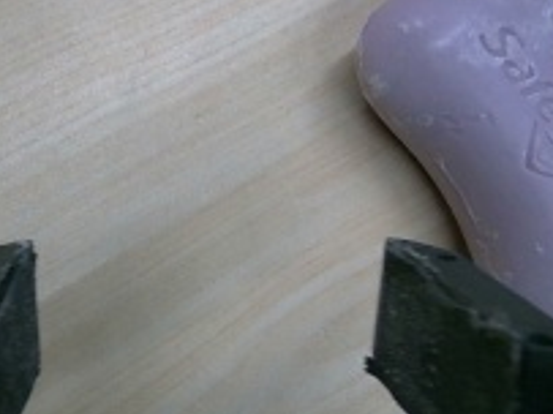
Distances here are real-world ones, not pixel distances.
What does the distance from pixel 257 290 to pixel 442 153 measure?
54 millimetres

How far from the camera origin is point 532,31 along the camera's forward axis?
14.7 centimetres

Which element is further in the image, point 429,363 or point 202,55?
point 202,55

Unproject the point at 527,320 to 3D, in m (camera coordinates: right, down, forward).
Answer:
(0.030, 0.014, 0.078)

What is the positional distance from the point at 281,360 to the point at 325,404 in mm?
15

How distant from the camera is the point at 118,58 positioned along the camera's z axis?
0.141 m

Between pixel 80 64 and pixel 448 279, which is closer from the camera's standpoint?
pixel 448 279

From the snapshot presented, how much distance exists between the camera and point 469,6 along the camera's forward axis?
14.4 centimetres

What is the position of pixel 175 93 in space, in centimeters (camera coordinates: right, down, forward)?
(-2.5, -2.8, 14.5)

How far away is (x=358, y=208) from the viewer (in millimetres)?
159

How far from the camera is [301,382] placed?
0.478 ft

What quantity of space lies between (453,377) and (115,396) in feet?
0.253

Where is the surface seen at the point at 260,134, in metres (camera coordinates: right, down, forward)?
(-0.005, -0.018, 0.152)

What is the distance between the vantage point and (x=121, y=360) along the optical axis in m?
0.130

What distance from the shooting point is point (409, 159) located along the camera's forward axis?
167mm

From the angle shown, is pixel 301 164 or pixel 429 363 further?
pixel 301 164

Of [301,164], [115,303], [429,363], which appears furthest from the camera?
[301,164]

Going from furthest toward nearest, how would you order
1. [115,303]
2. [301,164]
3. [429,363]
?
[301,164] > [115,303] > [429,363]

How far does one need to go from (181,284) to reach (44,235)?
3.4 centimetres

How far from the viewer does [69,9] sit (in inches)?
5.42

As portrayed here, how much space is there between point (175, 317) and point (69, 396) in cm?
3.0

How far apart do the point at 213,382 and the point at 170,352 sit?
13mm

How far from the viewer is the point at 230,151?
0.148 m
